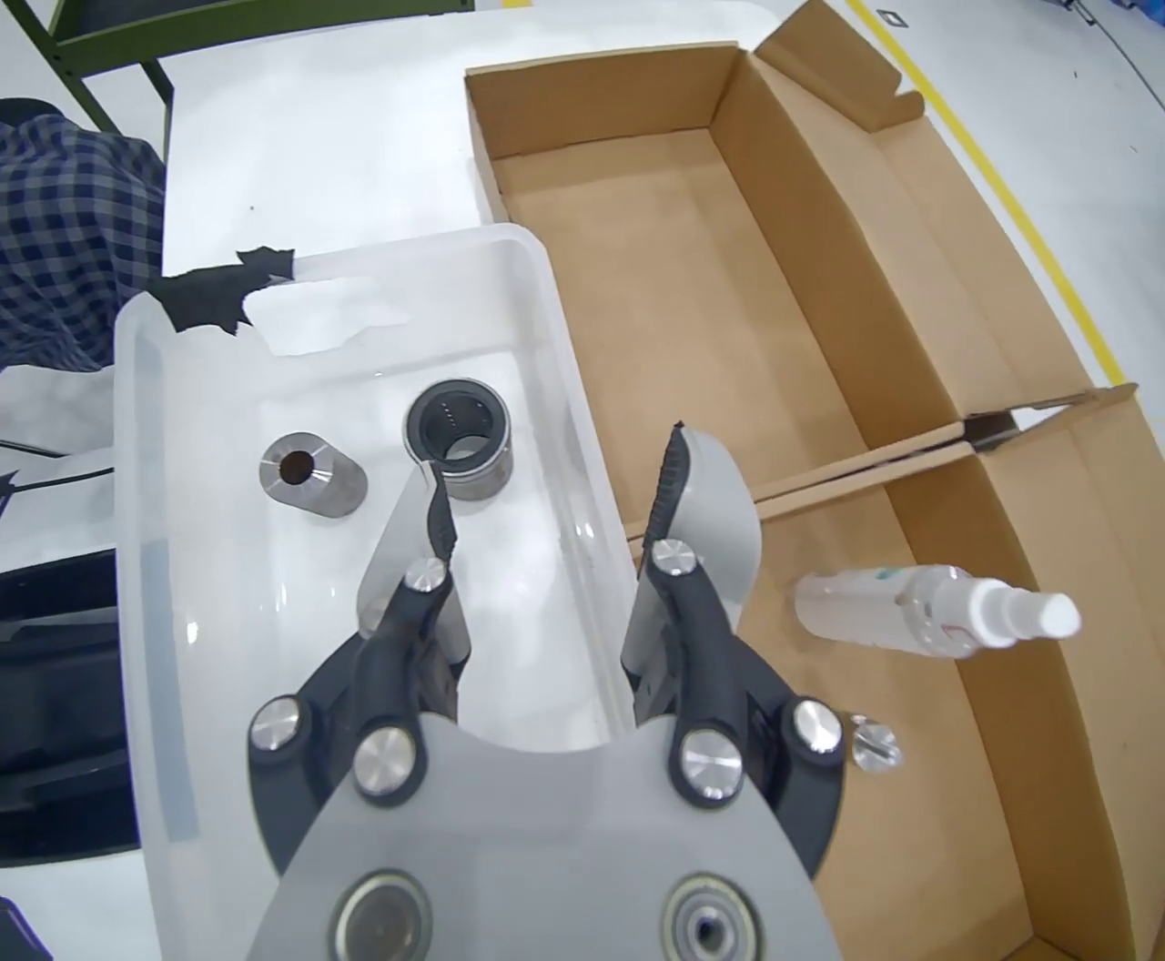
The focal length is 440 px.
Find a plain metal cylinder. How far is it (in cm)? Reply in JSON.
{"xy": [305, 471], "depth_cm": 22.6}
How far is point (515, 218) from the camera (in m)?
0.323
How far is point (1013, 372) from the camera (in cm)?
34.0
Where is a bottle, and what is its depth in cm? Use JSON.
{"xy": [940, 612], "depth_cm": 16.6}
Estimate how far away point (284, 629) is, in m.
0.244
